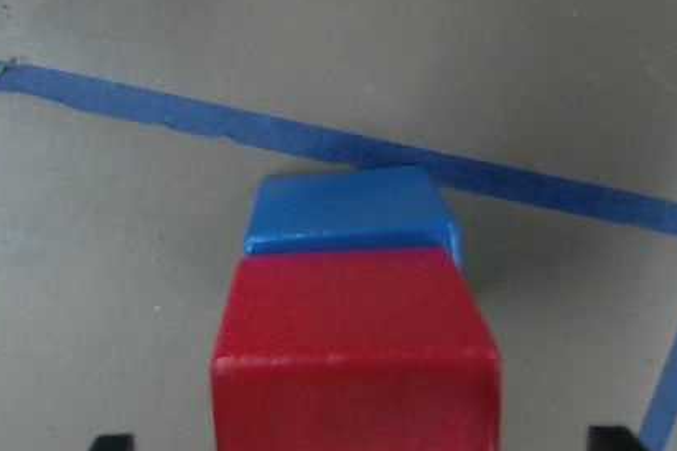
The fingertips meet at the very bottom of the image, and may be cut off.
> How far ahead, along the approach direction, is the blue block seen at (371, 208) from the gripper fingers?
Something like 3 centimetres.
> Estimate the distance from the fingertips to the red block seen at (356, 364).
It's 4 centimetres.
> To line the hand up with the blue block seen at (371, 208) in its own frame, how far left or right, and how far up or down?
It's 1 centimetre to the right and 5 centimetres up.
